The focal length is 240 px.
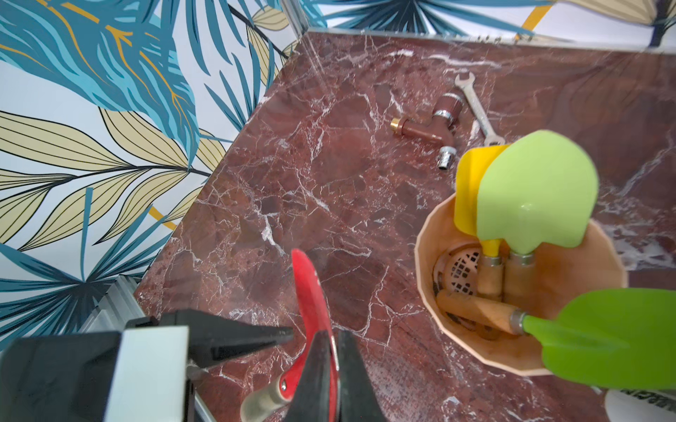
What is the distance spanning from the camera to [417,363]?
0.287m

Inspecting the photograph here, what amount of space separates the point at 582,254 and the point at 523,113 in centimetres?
23.9

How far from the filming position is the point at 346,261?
1.189ft

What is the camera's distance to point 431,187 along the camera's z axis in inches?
14.02

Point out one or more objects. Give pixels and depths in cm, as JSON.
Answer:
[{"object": "silver metal wrench", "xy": [476, 106], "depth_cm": 37.1}]

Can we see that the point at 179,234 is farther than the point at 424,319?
Yes

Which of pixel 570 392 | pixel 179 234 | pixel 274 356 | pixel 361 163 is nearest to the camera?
pixel 570 392

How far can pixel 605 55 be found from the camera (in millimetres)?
334

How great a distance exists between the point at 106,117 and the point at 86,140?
49 millimetres

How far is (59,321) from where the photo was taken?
48.5cm

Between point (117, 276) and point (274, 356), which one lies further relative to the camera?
point (117, 276)

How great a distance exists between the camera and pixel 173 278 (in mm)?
478

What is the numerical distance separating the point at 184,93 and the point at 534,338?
66.4cm

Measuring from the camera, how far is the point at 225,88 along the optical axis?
57.0 cm

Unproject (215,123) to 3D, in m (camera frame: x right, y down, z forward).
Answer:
(-0.285, -0.191, 0.582)

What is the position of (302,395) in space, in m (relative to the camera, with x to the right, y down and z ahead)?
(-0.008, 0.047, 0.063)

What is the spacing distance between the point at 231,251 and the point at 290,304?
16.0cm

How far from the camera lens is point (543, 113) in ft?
1.104
